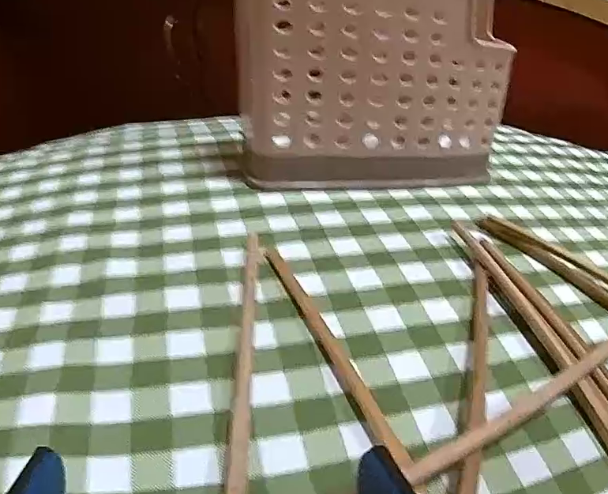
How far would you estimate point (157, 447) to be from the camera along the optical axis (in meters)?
0.14

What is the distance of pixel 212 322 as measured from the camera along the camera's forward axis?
0.657ft

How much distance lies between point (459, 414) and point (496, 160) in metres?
0.29

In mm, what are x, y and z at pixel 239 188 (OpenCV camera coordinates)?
(-40, -37, 306)

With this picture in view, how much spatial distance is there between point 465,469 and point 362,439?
3.8cm

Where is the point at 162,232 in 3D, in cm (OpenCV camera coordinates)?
(-7.7, -0.9, 25.8)

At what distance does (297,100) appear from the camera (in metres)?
0.28

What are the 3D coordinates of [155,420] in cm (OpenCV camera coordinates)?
(-5.0, 5.9, 15.5)

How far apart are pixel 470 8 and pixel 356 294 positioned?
195 millimetres

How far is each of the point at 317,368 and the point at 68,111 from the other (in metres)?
0.75

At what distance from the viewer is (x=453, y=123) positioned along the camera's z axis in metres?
0.31

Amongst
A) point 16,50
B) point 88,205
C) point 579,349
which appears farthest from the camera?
point 16,50

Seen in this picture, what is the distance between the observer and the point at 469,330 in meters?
0.21

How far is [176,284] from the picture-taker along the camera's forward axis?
0.22 meters

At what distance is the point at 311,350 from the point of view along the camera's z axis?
0.627 ft

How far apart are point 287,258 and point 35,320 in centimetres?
12.5

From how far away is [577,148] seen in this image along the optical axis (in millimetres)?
473

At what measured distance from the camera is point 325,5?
0.817 feet

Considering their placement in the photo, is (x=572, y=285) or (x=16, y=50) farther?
(x=16, y=50)

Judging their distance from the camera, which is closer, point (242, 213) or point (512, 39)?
point (242, 213)

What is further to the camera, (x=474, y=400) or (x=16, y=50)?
(x=16, y=50)

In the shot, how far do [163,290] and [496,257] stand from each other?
0.18 meters

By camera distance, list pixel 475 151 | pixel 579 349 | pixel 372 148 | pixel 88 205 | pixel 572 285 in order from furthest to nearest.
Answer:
pixel 475 151
pixel 372 148
pixel 88 205
pixel 572 285
pixel 579 349
